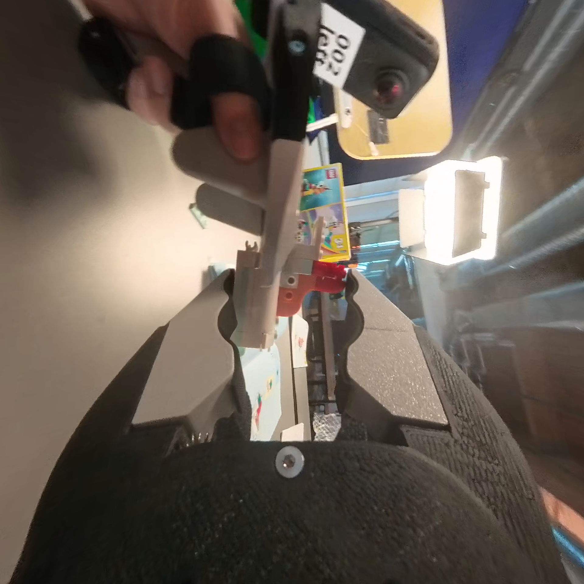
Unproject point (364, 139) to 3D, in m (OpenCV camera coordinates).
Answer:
(0.146, -0.307, 0.493)

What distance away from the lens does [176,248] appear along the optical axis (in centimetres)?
19.2

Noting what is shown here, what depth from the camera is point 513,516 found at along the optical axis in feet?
0.151

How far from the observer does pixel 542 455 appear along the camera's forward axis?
10.108ft

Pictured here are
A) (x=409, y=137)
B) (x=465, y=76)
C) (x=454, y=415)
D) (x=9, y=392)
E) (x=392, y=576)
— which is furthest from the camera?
(x=465, y=76)

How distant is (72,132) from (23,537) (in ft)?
0.569

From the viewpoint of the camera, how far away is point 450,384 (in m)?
0.070

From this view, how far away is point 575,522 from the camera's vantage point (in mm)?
2724

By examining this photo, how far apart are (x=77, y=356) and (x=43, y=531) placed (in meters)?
0.090

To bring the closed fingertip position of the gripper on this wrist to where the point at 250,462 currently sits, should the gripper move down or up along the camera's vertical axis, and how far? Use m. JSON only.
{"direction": "down", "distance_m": 0.048}

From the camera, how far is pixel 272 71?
4.23 inches

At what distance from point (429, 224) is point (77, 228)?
831mm

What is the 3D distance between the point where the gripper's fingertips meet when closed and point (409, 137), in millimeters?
522

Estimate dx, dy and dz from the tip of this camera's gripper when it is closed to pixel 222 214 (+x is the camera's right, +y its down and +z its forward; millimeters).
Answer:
(-45, -37, 6)

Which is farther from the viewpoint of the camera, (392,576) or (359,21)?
(359,21)

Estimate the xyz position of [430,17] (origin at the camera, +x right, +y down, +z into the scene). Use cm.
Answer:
(28.2, -55.7, 49.7)

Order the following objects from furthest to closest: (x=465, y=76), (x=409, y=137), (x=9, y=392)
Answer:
(x=465, y=76), (x=409, y=137), (x=9, y=392)

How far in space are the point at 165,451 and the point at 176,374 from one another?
0.022 m

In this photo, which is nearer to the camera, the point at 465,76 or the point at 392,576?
the point at 392,576

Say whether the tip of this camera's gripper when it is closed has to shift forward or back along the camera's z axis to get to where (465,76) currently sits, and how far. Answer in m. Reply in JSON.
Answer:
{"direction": "forward", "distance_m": 1.253}

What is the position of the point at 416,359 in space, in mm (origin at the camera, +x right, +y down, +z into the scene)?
(39, 21, 78)

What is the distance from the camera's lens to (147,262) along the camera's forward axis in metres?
0.162

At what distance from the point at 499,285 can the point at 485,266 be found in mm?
344

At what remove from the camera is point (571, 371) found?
2615 mm

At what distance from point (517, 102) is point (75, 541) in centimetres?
377.1

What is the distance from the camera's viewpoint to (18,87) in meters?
0.102

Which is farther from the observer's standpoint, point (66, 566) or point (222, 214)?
point (222, 214)
